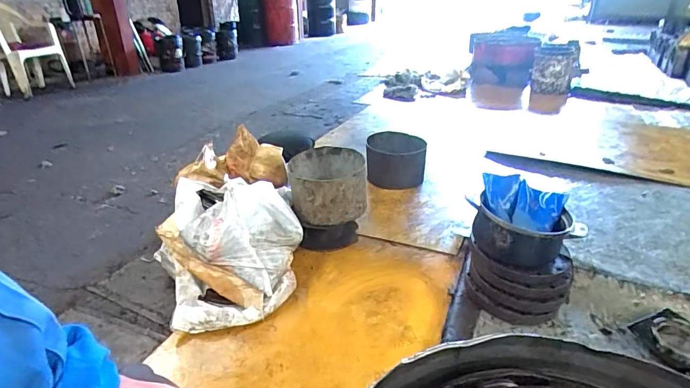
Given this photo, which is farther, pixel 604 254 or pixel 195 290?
pixel 604 254

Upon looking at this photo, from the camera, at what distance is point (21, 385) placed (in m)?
0.25

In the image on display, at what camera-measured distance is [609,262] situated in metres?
1.37

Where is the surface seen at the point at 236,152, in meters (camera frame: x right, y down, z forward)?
(-0.377, -0.144, 1.404)

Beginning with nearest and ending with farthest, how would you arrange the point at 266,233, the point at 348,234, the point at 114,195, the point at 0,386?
1. the point at 0,386
2. the point at 266,233
3. the point at 348,234
4. the point at 114,195

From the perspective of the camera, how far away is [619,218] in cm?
165.6

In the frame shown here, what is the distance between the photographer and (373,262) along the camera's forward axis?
1.44 m

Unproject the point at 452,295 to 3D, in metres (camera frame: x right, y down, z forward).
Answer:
(0.321, 0.306, 1.267)

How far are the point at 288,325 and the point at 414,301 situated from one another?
0.39 meters

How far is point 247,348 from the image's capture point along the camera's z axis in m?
1.11

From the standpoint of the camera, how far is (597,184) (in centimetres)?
186.9

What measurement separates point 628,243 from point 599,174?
0.55 m

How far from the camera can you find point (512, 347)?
598 mm

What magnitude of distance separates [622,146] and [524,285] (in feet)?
5.05

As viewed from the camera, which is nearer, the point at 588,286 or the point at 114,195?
the point at 588,286

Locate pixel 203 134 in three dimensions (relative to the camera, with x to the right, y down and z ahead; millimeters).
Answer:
(-822, -347, 2345)

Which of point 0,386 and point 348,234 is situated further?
point 348,234

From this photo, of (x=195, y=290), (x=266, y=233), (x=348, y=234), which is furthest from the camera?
(x=348, y=234)

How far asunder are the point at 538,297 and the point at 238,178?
37.01 inches

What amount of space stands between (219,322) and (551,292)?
2.929 ft

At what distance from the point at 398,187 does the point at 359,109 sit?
110.1 cm

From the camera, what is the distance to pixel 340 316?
1203mm

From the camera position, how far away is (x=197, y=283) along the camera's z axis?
3.946 feet
